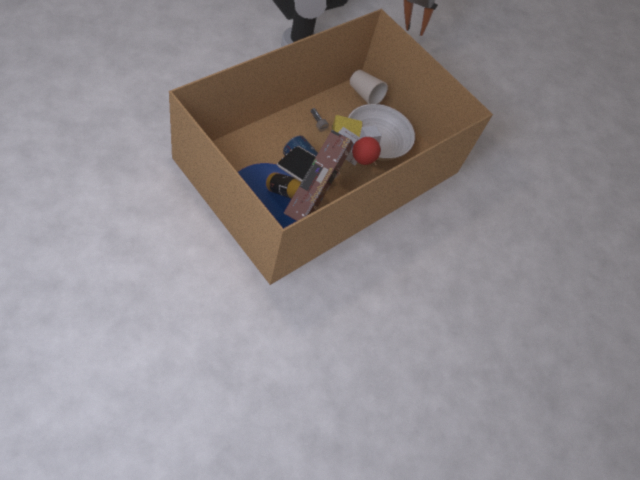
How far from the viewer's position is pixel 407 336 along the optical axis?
50.67 inches

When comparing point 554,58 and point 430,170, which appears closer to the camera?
point 430,170

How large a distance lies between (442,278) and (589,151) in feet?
2.161

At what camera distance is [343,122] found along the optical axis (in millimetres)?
1451

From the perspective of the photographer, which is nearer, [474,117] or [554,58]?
[474,117]

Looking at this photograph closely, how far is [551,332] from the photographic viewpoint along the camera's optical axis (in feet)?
4.450

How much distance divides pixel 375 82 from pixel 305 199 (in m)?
0.469

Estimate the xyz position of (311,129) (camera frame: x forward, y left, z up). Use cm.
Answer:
(154.0, 2.2, 28.4)

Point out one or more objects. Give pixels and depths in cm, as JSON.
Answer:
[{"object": "box", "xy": [319, 176], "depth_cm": 122.6}]

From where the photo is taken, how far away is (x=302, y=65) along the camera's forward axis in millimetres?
1462

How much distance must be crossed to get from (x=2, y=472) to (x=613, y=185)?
157.0 cm

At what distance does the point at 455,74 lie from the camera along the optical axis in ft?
5.755

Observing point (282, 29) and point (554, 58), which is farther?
point (554, 58)

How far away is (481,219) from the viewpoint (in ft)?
4.888

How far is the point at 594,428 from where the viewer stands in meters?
1.254

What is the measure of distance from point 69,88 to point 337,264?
31.15 inches

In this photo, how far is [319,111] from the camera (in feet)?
5.175

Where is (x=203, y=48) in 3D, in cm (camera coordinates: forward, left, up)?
(162.6, 31.6, 51.9)
